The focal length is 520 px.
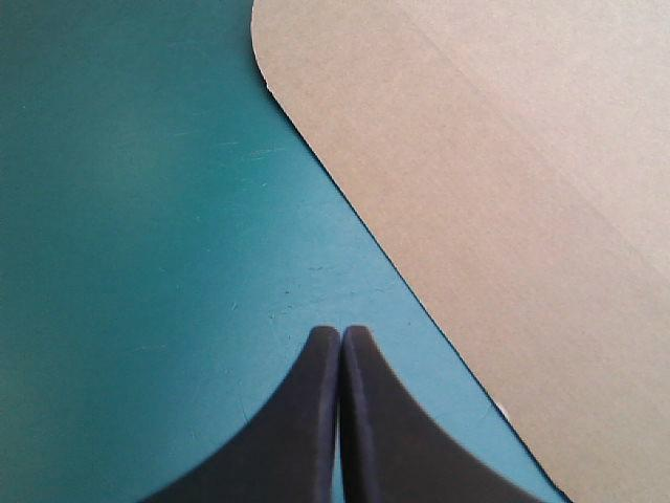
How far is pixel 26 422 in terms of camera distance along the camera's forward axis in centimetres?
23.9

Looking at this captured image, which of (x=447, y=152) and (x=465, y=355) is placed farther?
(x=447, y=152)

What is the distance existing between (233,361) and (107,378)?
0.060 m

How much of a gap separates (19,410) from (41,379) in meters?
0.015

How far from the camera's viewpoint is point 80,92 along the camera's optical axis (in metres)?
0.340

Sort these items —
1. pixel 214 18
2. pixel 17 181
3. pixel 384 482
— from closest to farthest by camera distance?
1. pixel 384 482
2. pixel 17 181
3. pixel 214 18

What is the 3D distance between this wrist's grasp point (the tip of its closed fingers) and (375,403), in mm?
38

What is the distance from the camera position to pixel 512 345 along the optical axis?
260mm

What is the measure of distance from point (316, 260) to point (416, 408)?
0.201 meters

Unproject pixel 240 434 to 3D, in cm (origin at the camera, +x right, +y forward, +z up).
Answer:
(-1.4, 7.6, -3.0)

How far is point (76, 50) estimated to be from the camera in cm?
35.8

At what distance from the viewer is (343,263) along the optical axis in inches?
11.14

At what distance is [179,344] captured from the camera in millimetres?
258

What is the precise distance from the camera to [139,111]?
33.3 centimetres

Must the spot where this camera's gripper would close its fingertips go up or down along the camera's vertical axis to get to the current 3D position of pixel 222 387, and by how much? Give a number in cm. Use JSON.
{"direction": "down", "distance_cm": 4.4}

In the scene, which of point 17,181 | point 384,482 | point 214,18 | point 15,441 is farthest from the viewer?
point 214,18

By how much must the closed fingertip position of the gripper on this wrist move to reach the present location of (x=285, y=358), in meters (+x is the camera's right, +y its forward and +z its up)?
(-0.025, 0.133, -0.033)

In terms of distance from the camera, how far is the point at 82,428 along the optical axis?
0.238m

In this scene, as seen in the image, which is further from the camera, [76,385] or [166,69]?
[166,69]

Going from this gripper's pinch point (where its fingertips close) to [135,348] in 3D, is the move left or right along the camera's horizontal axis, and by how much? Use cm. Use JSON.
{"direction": "left", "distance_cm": 9.9}

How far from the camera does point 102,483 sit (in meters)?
0.227

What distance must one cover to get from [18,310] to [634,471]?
304mm

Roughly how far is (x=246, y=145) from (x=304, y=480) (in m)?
0.275

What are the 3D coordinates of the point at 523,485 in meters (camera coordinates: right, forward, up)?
(0.084, 0.230, -0.114)

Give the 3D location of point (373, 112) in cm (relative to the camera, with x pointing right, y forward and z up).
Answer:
(2.5, 32.9, 7.3)

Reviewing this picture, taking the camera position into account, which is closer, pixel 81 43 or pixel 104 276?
pixel 104 276

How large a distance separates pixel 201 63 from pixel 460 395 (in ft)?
0.873
